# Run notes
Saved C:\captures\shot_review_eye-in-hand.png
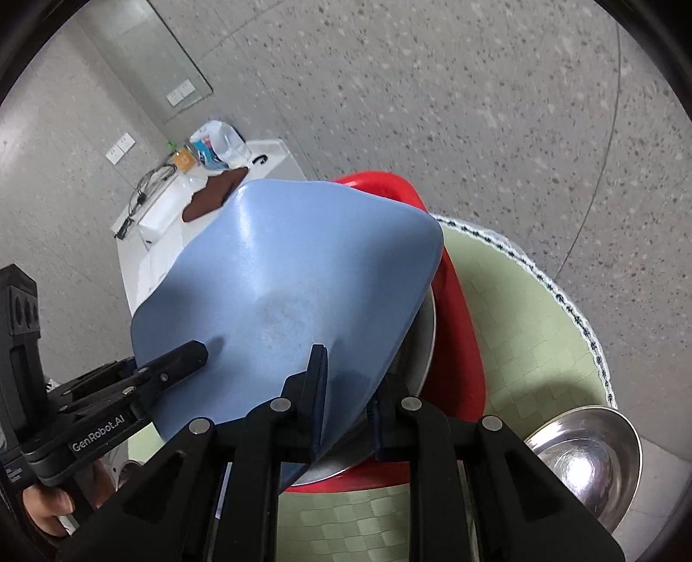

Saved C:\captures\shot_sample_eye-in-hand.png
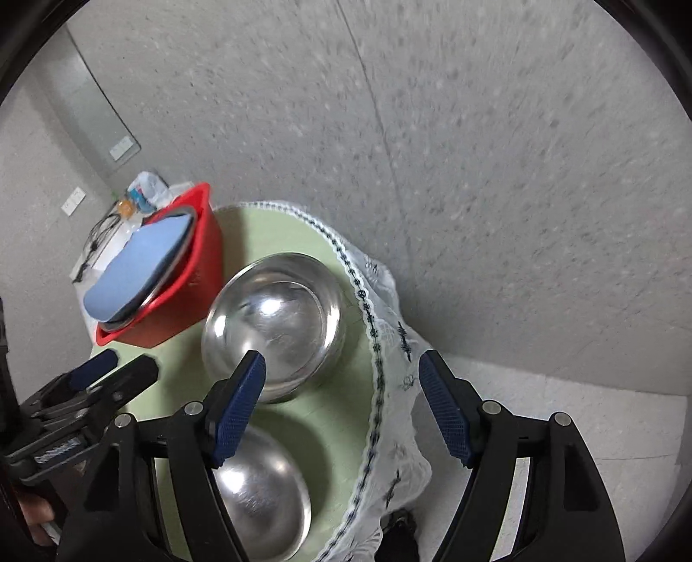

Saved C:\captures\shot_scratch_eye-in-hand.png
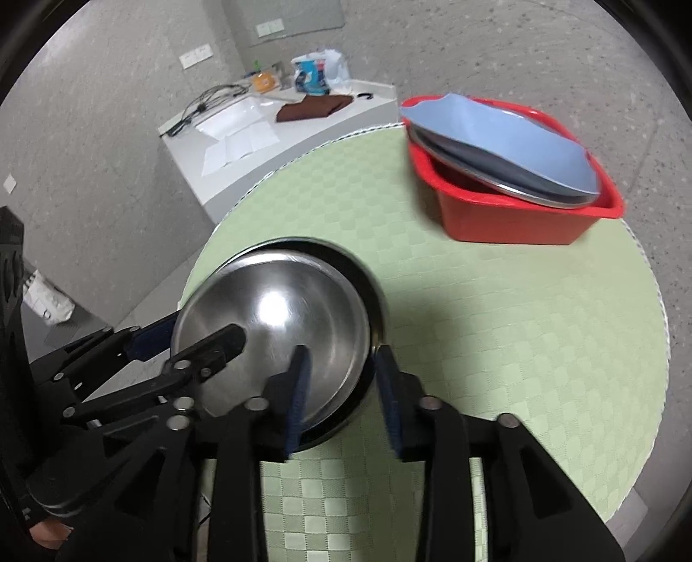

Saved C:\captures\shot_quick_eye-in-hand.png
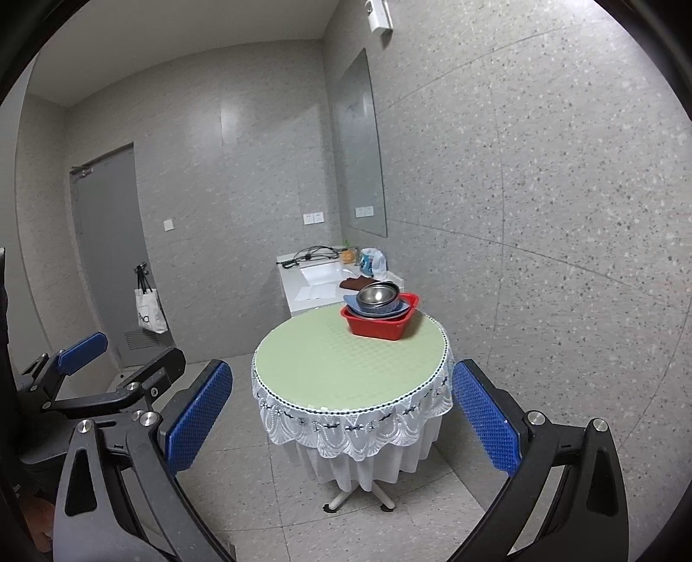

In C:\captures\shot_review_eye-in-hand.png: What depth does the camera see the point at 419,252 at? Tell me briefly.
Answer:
Its depth is about 12.1 cm.
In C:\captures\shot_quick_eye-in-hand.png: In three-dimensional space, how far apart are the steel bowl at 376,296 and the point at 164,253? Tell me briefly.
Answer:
About 186.4 cm apart.
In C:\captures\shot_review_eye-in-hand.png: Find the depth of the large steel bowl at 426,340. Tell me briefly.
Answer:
Looks like 11.4 cm.
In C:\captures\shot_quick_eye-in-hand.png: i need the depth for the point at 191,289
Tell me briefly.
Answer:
Estimated at 194.6 cm.
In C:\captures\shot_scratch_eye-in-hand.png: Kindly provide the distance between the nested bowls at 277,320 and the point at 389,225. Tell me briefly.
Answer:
Best guess: 13.8 cm.
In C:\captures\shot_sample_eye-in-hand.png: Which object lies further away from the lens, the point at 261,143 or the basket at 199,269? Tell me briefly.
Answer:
The point at 261,143 is the farther one.
